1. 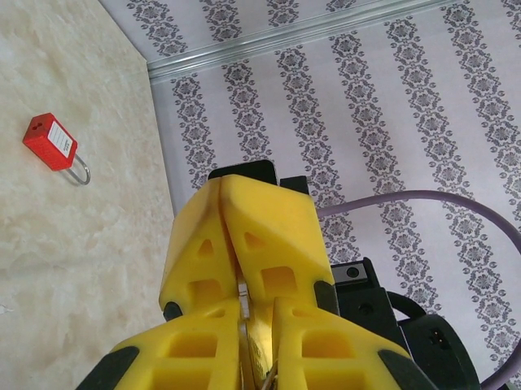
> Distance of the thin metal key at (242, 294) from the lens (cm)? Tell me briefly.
Somewhere near 9.3 centimeters.
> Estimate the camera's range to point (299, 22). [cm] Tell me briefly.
The camera is 75.3 centimeters from point (299, 22).
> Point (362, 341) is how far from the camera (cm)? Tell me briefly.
It's about 6.7 centimeters away.
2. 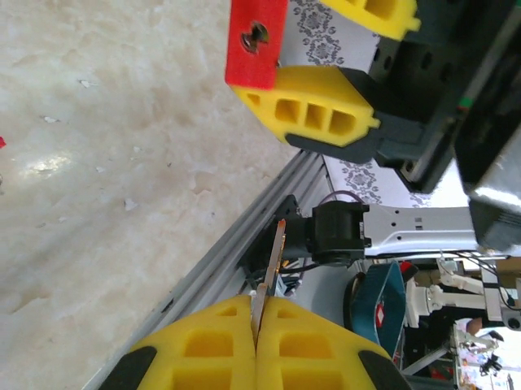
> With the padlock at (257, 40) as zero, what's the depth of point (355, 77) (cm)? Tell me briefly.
By about 3.3 centimeters.
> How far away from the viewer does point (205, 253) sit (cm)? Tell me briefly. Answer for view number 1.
Maybe 8.8 centimeters.
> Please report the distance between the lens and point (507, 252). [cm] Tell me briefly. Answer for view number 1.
Somewhere near 67.1 centimeters.
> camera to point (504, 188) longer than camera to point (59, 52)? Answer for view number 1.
Yes
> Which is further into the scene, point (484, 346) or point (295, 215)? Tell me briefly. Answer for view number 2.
Point (484, 346) is the more distant one.
